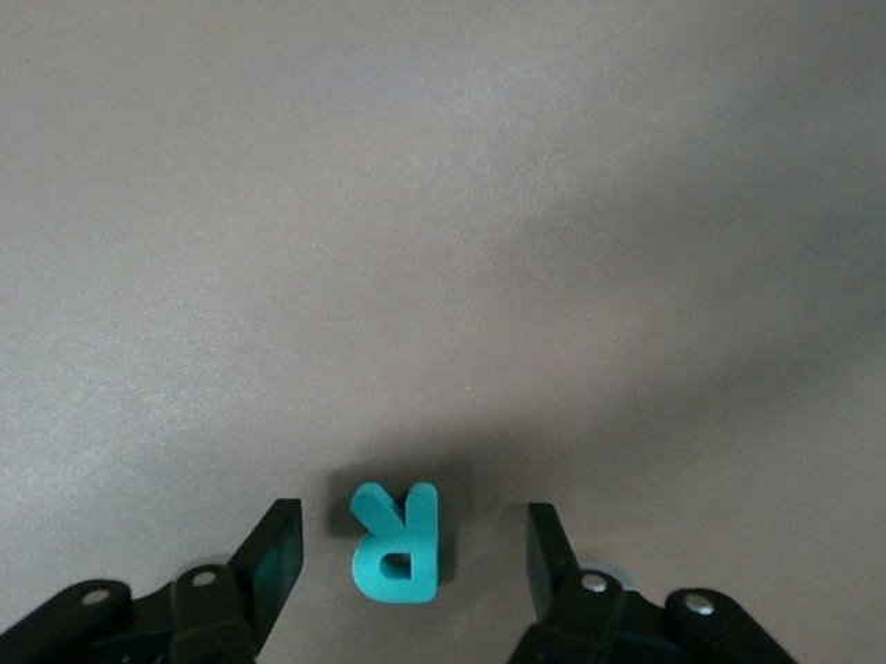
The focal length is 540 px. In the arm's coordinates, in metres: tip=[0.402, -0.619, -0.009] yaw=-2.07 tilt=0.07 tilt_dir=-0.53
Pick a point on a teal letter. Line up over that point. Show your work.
Teal letter: at (410, 536)
Spot straight below the gripper: (413, 540)
Error right in the image ~ -0.001 m
Error up in the image ~ 0.005 m
Image right, in the arm's axes = (cos(yaw), sin(yaw)) = (cos(-2.07), sin(-2.07)) = (-0.479, -0.878)
Image up, in the arm's axes = (-sin(yaw), cos(yaw)) = (0.878, -0.479)
Move = error right * image right + error up * image up = -0.001 * (-0.479, -0.878) + 0.005 * (0.878, -0.479) = (0.005, -0.002) m
Goal = tip + move = (0.402, -0.619) + (0.005, -0.002) = (0.407, -0.621) m
Length of the move = sqrt(0.005**2 + (-0.002)**2) = 0.005 m
Lined up before the move (within 0.02 m)? 0.005 < 0.02, so yes
